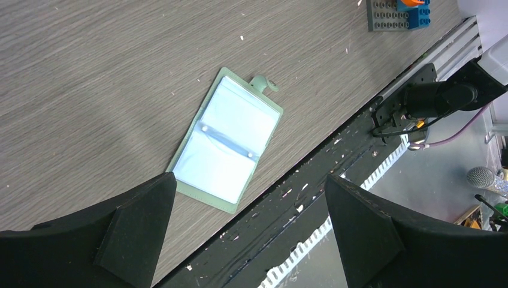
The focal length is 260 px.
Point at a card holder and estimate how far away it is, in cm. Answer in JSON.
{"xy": [227, 149], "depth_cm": 32.6}
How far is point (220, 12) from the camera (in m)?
0.31
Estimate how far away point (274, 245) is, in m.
0.38
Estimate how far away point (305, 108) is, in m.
0.39
